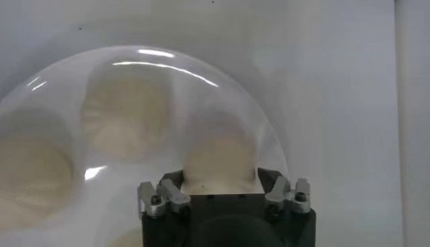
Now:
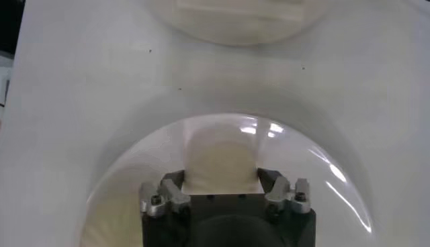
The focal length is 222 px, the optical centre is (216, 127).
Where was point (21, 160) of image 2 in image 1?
out of view
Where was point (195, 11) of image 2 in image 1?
out of view
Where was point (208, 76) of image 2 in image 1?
[112, 14]
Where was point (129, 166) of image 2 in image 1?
[21, 109]
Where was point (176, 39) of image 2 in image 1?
out of view
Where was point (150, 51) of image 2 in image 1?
out of view
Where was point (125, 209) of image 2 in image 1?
[24, 156]
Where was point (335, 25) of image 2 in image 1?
out of view
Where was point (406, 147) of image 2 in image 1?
[319, 75]
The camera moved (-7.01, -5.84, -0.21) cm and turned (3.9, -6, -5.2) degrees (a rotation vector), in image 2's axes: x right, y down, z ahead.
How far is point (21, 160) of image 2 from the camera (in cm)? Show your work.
In image 1: out of view, so can't triangulate
Depth by eye ≈ 25.0 cm
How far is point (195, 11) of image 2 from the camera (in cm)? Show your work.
In image 1: out of view, so can't triangulate
Depth by eye ≈ 27.1 cm
